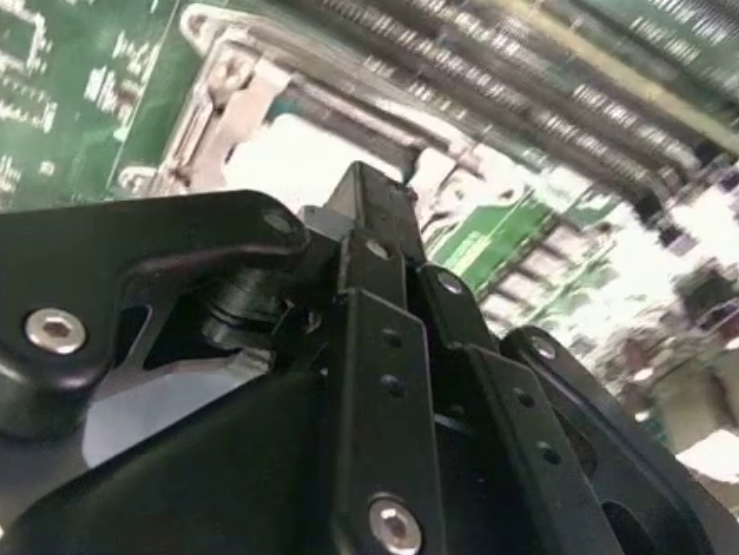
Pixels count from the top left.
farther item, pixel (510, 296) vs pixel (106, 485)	pixel (510, 296)
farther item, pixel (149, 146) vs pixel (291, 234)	pixel (149, 146)
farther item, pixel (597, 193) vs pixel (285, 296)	pixel (597, 193)
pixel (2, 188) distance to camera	0.204 metres
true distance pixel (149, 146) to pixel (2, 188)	0.056 metres
